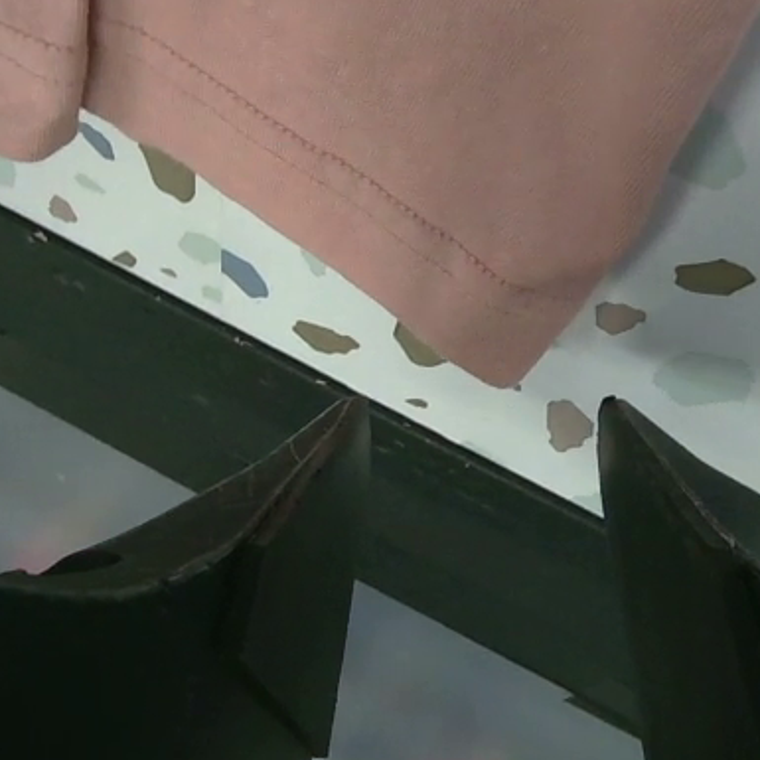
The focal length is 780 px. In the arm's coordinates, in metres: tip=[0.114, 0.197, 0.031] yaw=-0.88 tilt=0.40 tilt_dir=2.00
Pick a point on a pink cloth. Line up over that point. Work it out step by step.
Pink cloth: at (441, 48)
Going straight down, the gripper lands at: (511, 355)
Error right in the image ≈ -0.016 m
Error up in the image ≈ 0.061 m
Image right, in the arm's axes = (cos(yaw), sin(yaw)) = (cos(-0.88), sin(-0.88)) = (0.637, -0.771)
Image up, in the arm's axes = (-sin(yaw), cos(yaw)) = (0.771, 0.637)
Move = error right × image right + error up × image up = -0.016 × (0.637, -0.771) + 0.061 × (0.771, 0.637) = (0.037, 0.051) m
Goal = tip + move = (0.114, 0.197) + (0.037, 0.051) = (0.151, 0.248) m
Length of the move = √(0.037² + 0.051²) = 0.063 m
Lined up to begin with (within 0.02 m)? 0.063 ≥ 0.02, so no
